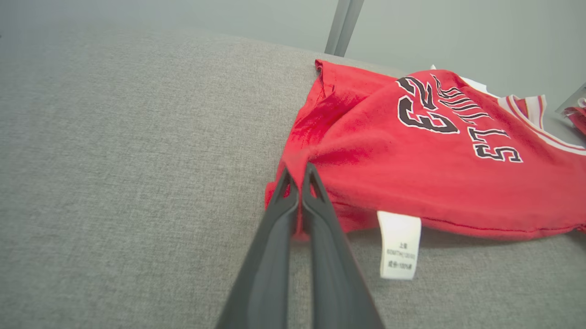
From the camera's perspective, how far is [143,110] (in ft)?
0.597

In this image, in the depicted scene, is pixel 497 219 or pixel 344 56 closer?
pixel 497 219

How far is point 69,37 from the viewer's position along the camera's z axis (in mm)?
252

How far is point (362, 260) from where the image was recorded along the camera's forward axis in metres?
0.136

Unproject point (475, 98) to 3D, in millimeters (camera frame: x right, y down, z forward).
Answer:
(263, -83, 315)

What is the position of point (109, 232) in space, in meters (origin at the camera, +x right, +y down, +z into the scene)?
(-0.101, 0.043, 0.118)

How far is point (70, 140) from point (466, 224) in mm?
283

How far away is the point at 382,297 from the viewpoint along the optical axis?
0.410 ft

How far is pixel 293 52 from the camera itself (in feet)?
1.117

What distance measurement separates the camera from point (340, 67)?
0.919 ft

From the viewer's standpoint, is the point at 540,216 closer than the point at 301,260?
No

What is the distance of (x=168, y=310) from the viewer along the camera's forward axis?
0.103 m

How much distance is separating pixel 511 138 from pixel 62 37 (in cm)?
56.3

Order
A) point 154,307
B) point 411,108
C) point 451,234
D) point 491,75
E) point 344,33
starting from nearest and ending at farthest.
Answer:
point 154,307, point 451,234, point 411,108, point 344,33, point 491,75

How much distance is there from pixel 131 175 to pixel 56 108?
100 millimetres

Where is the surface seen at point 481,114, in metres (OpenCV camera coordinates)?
(0.248, -0.055, 0.289)

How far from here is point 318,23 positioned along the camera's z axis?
631mm

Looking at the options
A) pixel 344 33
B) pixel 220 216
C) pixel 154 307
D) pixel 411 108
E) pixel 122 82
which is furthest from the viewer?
pixel 344 33

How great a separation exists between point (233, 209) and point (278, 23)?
0.629 m

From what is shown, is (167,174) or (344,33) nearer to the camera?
(167,174)

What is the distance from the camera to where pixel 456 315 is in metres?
0.126

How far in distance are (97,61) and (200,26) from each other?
475 mm
